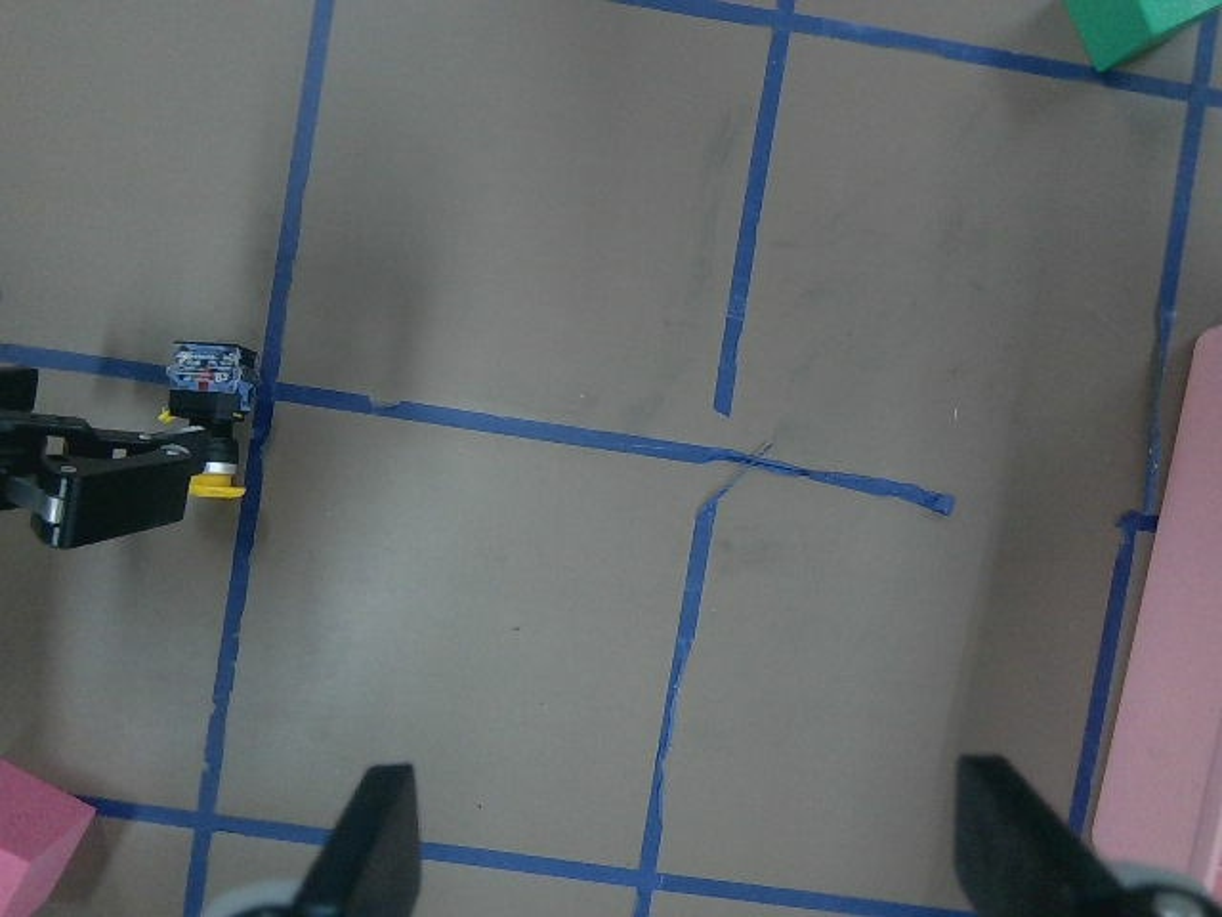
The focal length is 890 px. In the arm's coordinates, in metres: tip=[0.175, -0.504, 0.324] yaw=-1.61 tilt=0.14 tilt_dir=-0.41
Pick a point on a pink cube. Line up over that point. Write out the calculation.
Pink cube: at (44, 822)
Where the gripper would land: (614, 582)
Gap right in the picture: about -0.292 m
Gap up in the picture: about -0.112 m
Picture right, in the arm's axes = (cos(yaw), sin(yaw)) = (cos(-1.61), sin(-1.61)) = (-0.039, -0.999)
Picture up, in the arm's axes = (-sin(yaw), cos(yaw)) = (0.999, -0.039)
Move = gap right * picture right + gap up * picture up = -0.292 * (-0.039, -0.999) + (-0.112) * (0.999, -0.039) = (-0.101, 0.296) m
New position = tip + move = (0.175, -0.504) + (-0.101, 0.296) = (0.074, -0.208) m
Length of the move = sqrt((-0.101)^2 + 0.296^2) = 0.313 m
Lined up before moving (within 0.02 m)? 0.313 >= 0.02, so no
